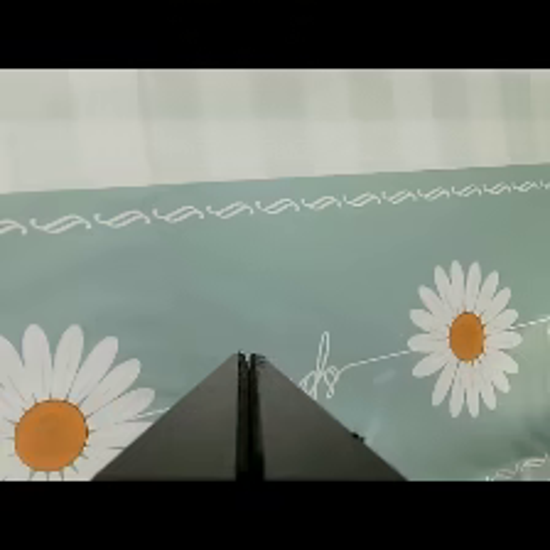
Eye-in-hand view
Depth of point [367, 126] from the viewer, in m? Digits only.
0.435
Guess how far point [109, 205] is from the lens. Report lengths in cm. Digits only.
34.4
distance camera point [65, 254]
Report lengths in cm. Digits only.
33.0
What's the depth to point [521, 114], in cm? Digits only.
51.2
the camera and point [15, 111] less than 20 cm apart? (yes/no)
No
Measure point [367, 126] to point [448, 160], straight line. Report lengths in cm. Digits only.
8.1
